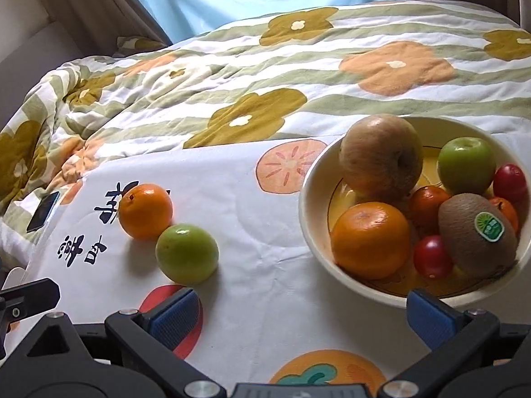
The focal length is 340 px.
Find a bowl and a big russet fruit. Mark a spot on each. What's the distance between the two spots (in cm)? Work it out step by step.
Bowl: at (311, 223), depth: about 26.5 cm
Big russet fruit: at (381, 157), depth: about 24.7 cm
Difference in the image plane: about 7.2 cm
Depth difference = 26.5 - 24.7 = 1.8 cm
Straight-line distance = sqrt(difference in the image plane^2 + depth difference^2) = sqrt(7.2^2 + 1.8^2) = 7.4 cm
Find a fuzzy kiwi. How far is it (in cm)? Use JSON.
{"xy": [476, 234], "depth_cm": 19.4}
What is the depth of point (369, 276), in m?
0.23
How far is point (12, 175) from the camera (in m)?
0.79
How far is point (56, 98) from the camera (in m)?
0.92
